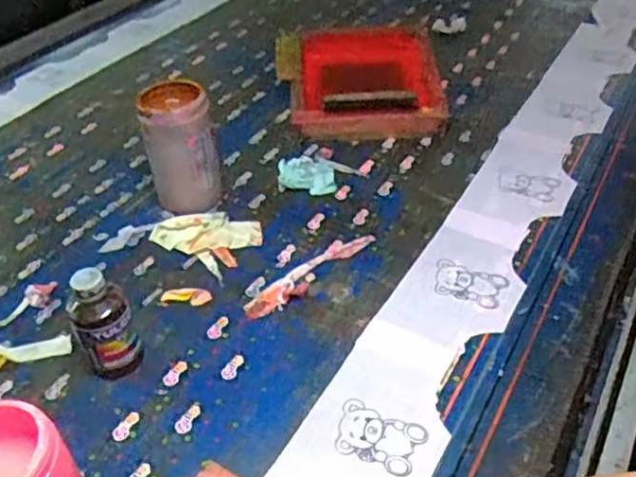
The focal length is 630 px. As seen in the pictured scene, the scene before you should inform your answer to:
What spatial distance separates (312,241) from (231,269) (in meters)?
0.12

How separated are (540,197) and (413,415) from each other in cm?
41.7

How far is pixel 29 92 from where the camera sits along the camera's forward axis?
1214 millimetres

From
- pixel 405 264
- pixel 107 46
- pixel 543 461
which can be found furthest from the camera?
pixel 107 46

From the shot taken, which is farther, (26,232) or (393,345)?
(26,232)

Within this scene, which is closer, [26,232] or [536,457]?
[536,457]

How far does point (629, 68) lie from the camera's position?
46.68 inches

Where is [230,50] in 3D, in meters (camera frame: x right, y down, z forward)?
(-0.178, -0.382, 1.292)

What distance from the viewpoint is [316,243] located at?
2.763 ft

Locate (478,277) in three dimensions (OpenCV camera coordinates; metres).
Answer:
(0.198, 0.048, 0.783)

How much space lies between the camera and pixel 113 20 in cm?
138.4

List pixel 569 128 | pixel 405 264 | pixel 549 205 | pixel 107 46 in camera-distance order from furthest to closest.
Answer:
1. pixel 107 46
2. pixel 569 128
3. pixel 549 205
4. pixel 405 264

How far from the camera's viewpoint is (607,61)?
1.20 m

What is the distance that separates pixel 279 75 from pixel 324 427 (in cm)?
63.1

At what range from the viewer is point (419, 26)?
133.2cm

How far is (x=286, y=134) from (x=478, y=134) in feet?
1.01

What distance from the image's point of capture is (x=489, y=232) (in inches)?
33.41

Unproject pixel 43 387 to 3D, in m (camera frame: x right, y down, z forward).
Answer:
(-0.297, 0.161, 0.678)

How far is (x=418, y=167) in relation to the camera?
0.97m

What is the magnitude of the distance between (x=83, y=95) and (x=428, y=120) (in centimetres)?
63.4

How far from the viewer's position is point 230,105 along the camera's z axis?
111.3 cm

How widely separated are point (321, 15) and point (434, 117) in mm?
522

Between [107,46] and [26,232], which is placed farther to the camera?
[107,46]
